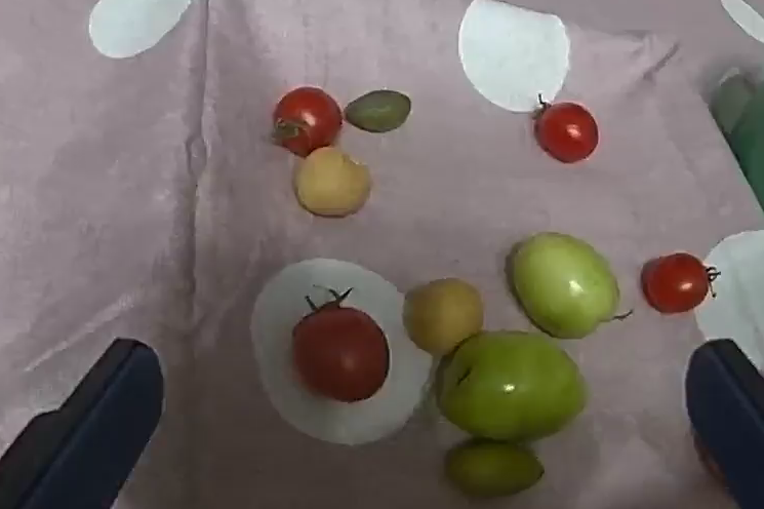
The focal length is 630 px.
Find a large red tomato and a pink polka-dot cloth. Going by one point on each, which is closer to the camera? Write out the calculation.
Large red tomato: pixel (340, 353), depth ≈ 18.8 cm
Pink polka-dot cloth: pixel (41, 132), depth ≈ 21.6 cm
Compare the depths: 18.8 < 21.6
Closer: large red tomato
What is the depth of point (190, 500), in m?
0.147
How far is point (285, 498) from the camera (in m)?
0.166
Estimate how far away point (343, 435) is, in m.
0.189
